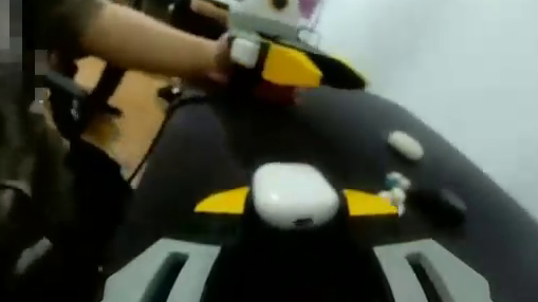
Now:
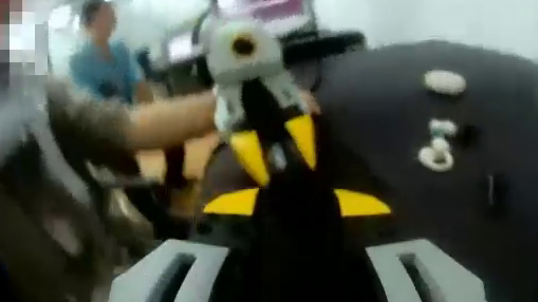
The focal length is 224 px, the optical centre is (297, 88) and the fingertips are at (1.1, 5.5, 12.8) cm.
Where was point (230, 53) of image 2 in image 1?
[267, 0]
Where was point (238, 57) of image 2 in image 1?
[270, 7]
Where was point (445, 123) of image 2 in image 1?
[402, 177]
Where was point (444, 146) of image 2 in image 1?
[400, 196]
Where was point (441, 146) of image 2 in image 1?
[398, 194]
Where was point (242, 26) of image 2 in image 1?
out of view
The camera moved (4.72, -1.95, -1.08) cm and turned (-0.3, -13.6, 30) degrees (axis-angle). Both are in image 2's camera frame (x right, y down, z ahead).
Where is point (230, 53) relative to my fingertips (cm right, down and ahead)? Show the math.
In image 1: (267, 0)
Lens distortion: small
With the camera's turn undone = (267, 0) rotated by (0.3, 13.6, -30) degrees = (279, 14)
Disparity in x = 279 - 230 = 49 px
Pixels from centre = 279 - 297 = -18 px
Depth = (focal length · move right - pixels from centre · move ahead) / disparity = (224 · 4.72 - (-18) · (-1.08)) / 49 = (1057.28 - 19.44) / 49 = 1037.84 / 49 = 21.2 cm
Right of the camera ≈ -6.6 cm
Down from the camera ≈ -3.4 cm
Offset = (right, down, depth) - fingertips = (-6.6, -3.4, 21.2) - (1.1, 5.5, 12.8) = (-7.7, -8.9, 8.4) cm
Between the fingers? no
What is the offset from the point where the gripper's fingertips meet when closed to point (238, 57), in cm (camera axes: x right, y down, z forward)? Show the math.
In image 1: (270, 7)
Lens distortion: small
With the camera's turn undone = (270, 7) rotated by (0.3, 13.6, -30) degrees = (284, 18)
Disparity in x = 284 - 238 = 46 px
Pixels from centre = 284 - 297 = -13 px
Depth = (focal length · move right - pixels from centre · move ahead) / disparity = (224 · 4.72 - (-13) · (-1.08)) / 46 = (1057.28 - 14.04) / 46 = 1043.24 / 46 = 22.7 cm
Right of the camera ≈ -6.2 cm
Down from the camera ≈ -3.2 cm
Offset = (right, down, depth) - fingertips = (-6.2, -3.2, 22.7) - (1.1, 5.5, 12.8) = (-7.3, -8.7, 9.9) cm
Between the fingers? no
